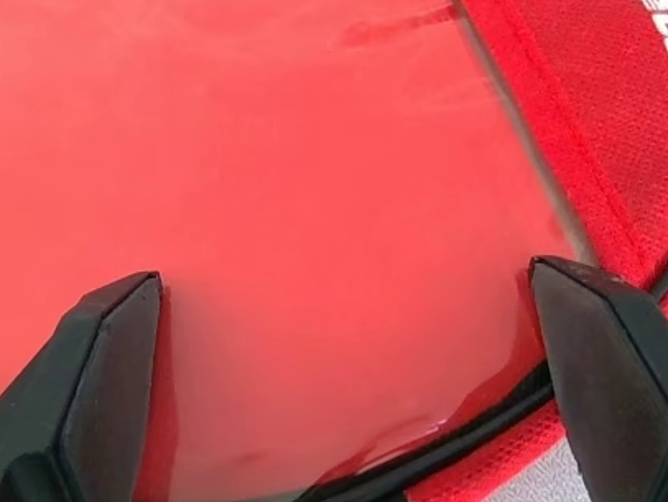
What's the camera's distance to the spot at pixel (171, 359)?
about 121 millimetres
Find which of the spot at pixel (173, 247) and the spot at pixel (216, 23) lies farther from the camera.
the spot at pixel (216, 23)
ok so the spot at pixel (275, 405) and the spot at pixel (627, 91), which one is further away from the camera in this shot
the spot at pixel (627, 91)
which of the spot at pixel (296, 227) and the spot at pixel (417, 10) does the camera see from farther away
the spot at pixel (417, 10)
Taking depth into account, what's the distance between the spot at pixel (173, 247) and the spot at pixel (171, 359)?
about 24 millimetres
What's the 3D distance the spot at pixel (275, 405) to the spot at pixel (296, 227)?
about 37 millimetres
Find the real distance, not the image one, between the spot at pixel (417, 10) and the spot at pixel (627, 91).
about 52 millimetres
